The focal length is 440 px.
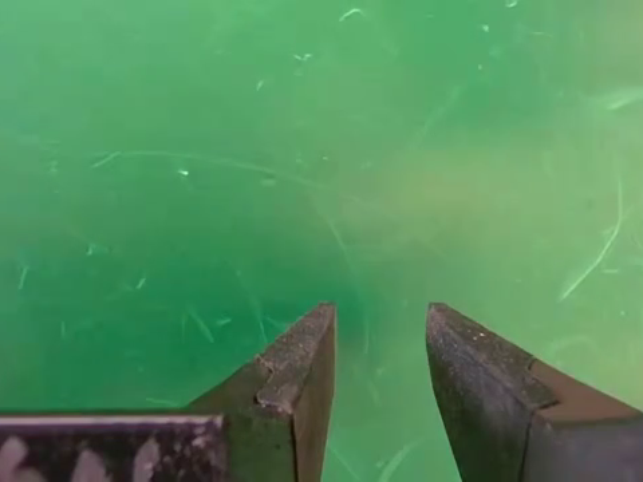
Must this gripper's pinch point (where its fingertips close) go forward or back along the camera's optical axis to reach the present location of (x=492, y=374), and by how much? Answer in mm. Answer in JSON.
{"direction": "back", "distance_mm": 41}

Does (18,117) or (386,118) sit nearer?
(18,117)

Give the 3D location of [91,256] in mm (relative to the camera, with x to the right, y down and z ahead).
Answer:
(-52, 4, 100)

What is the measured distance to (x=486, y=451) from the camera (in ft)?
0.230

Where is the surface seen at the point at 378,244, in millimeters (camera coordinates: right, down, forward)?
(16, 1, 119)

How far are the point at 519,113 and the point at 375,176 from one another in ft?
0.167

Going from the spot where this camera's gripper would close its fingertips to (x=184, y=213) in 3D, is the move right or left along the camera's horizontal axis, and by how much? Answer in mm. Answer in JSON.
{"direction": "left", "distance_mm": 48}

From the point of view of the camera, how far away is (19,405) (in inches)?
3.89

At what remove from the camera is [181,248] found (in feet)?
0.346

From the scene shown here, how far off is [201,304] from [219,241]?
0.053 feet

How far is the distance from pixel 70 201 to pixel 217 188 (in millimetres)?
32

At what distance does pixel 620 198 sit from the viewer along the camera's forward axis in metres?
0.143

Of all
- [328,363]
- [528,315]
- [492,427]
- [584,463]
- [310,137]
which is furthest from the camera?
[528,315]

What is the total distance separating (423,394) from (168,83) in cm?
10.9

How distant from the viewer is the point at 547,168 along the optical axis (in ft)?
0.438

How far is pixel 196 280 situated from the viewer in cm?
10.7

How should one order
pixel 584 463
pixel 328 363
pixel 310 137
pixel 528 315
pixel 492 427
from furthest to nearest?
pixel 528 315 → pixel 310 137 → pixel 328 363 → pixel 492 427 → pixel 584 463

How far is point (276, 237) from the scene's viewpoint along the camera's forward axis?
0.112 meters

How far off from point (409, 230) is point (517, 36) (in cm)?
6.7

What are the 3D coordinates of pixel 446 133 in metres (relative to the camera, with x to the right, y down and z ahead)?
(0.036, -0.031, 0.122)

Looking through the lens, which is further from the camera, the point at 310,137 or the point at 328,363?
the point at 310,137

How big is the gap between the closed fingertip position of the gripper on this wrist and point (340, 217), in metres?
0.029

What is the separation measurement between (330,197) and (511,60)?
6.9cm

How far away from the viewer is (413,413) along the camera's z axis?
5.01 inches

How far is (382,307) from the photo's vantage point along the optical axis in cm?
12.1

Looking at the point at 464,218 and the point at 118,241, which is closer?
the point at 118,241

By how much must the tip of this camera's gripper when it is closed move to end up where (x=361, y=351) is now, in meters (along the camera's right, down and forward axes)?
(-0.004, 0.011, 0.012)
